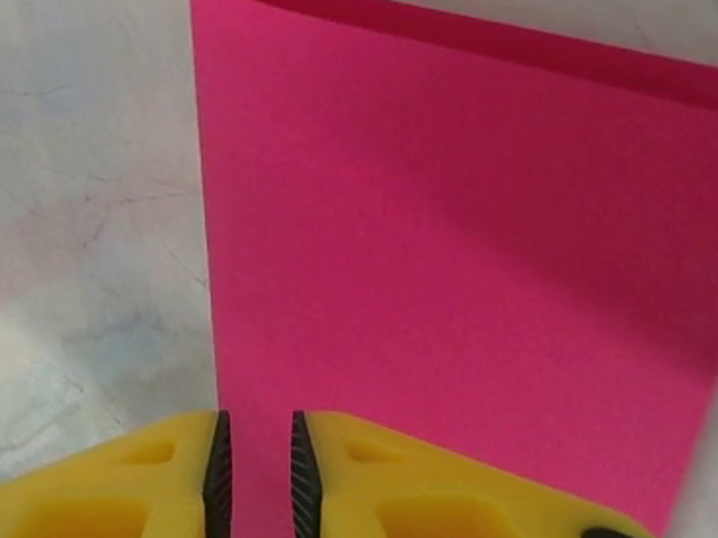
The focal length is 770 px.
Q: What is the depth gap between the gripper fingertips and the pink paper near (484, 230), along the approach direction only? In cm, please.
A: 3.0 centimeters.
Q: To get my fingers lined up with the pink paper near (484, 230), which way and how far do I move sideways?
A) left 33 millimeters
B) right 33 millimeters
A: B) right 33 millimeters
